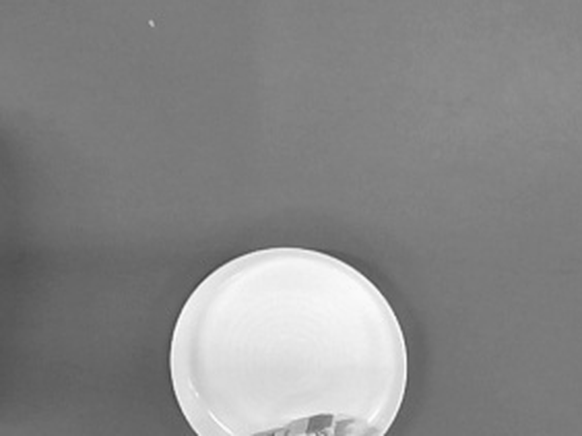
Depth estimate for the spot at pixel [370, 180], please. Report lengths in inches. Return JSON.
{"estimate_in": 24.1}
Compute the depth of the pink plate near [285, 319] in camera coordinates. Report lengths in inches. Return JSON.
{"estimate_in": 24.7}
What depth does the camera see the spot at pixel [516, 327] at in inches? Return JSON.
{"estimate_in": 23.8}
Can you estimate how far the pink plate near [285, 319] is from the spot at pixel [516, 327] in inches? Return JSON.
{"estimate_in": 7.1}
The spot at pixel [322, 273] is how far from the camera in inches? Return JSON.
{"estimate_in": 24.2}
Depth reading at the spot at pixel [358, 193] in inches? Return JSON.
{"estimate_in": 24.2}
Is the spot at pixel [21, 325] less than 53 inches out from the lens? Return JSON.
{"estimate": true}
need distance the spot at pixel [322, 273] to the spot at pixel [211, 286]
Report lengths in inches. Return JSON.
{"estimate_in": 3.4}
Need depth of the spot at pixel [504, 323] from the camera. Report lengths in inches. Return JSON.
{"estimate_in": 23.9}
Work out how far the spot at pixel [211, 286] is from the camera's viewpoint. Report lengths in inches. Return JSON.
{"estimate_in": 24.5}
